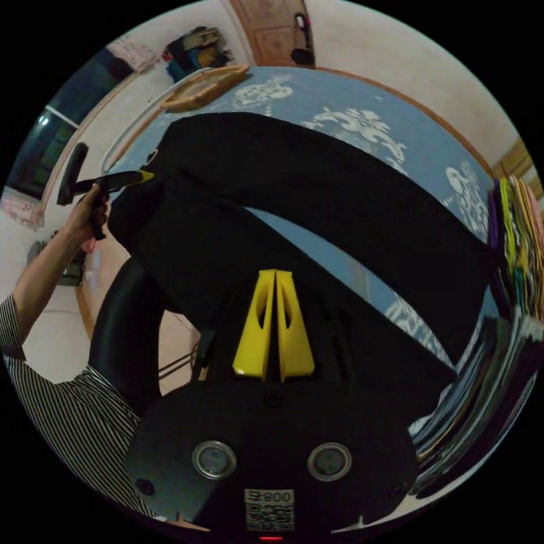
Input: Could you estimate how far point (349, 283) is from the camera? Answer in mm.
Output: Looks like 242 millimeters.
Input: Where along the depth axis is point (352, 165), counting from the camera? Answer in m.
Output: Roughly 0.249 meters from the viewpoint.
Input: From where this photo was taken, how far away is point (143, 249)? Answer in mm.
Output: It's about 305 millimeters away.
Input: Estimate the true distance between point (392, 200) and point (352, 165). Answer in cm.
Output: Close to 10.5 centimeters.
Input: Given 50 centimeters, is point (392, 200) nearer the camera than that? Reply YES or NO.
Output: YES.
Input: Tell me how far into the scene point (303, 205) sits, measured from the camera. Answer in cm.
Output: Roughly 25.9 centimeters from the viewpoint.
